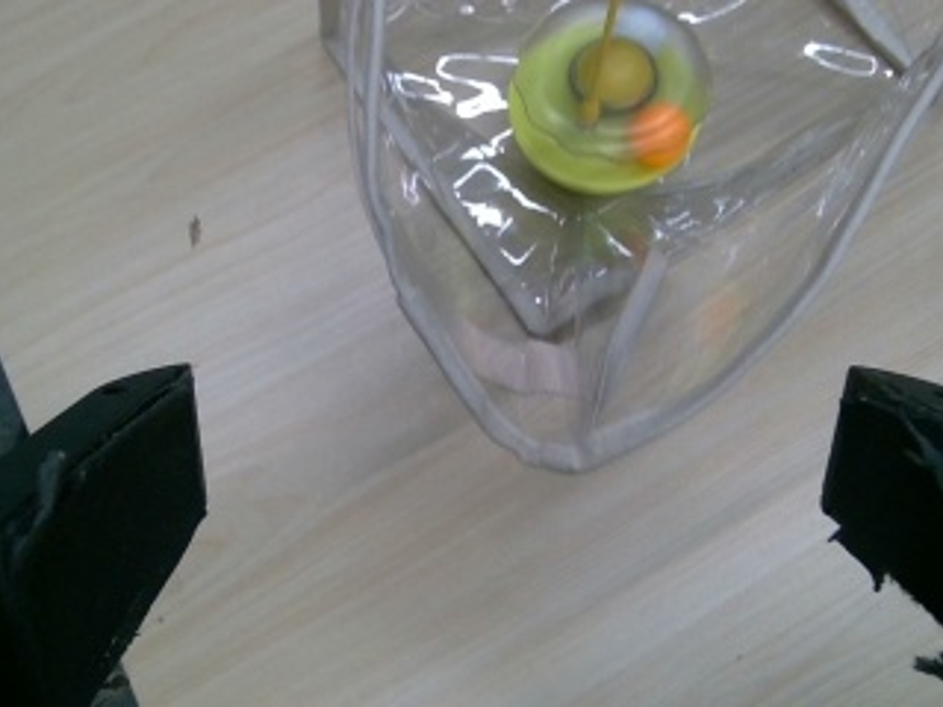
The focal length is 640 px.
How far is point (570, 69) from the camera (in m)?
0.277
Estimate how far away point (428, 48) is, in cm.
34.0
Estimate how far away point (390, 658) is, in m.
0.274
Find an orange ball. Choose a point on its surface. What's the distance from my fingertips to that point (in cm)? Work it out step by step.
Where the fingertips would meet: pixel (508, 396), depth ~ 11.4 cm
Orange ball: pixel (658, 134), depth ~ 27.0 cm
Ahead = object depth - fingertip depth = 27.0 - 11.4 = 15.6 cm
Right of the fingertips ~ 7.7 cm
Down from the fingertips ~ -10.1 cm
Straight-line distance = sqrt(ahead**2 + right**2 + down**2) = sqrt(15.6**2 + 7.7**2 + (-10.1)**2) = 20.1 cm
